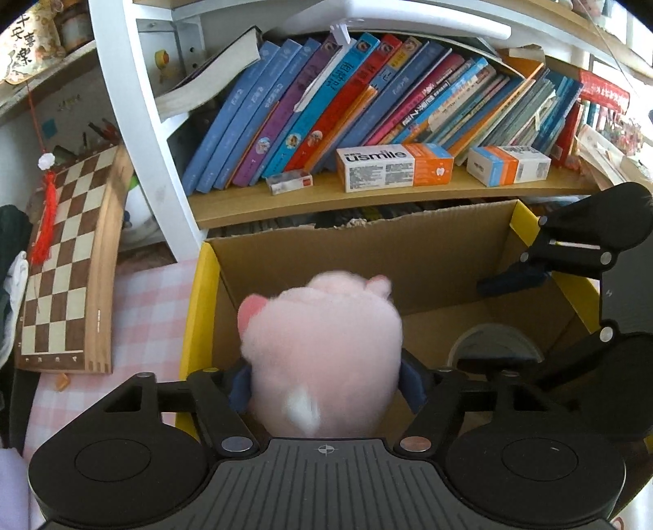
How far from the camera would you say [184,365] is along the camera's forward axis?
12.3cm

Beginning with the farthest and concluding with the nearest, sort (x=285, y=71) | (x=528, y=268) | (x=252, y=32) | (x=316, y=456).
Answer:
(x=285, y=71), (x=252, y=32), (x=528, y=268), (x=316, y=456)

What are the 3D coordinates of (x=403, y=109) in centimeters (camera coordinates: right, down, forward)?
(9.7, -22.3, 34.1)

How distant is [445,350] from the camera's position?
0.25 metres

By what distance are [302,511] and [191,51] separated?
0.60m

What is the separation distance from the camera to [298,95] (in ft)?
1.04

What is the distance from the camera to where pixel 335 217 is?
1.487 ft

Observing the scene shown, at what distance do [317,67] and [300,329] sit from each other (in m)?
0.33

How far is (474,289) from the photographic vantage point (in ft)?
0.84

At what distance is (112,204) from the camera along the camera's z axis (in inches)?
11.04

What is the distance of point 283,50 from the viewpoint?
27.8 centimetres

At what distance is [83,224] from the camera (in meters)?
0.25

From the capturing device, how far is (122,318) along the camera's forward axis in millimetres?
295

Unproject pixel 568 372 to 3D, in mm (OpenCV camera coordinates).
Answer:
(108, 41, 100)

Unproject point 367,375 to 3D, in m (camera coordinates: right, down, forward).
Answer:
(0.014, 0.034, 0.105)

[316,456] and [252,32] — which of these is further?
[252,32]

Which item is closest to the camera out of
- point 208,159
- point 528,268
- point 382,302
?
point 382,302

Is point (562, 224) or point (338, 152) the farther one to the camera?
point (338, 152)

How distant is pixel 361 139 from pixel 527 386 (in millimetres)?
368

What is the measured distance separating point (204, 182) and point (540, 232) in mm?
387

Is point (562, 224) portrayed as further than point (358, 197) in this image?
No

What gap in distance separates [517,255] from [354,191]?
0.692 feet
